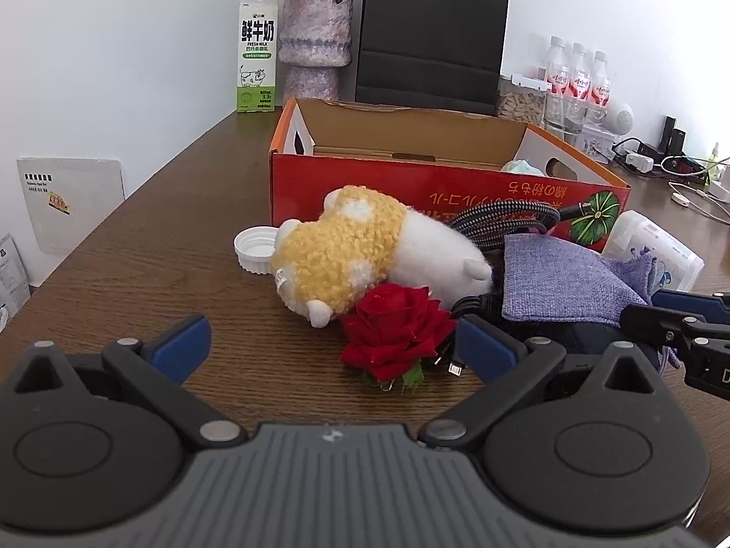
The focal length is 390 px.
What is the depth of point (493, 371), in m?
0.11
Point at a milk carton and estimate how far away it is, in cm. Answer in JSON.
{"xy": [258, 51], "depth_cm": 65.2}
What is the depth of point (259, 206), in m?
0.36
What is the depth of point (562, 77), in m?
0.67
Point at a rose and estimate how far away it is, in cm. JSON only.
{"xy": [397, 332], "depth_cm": 18.6}
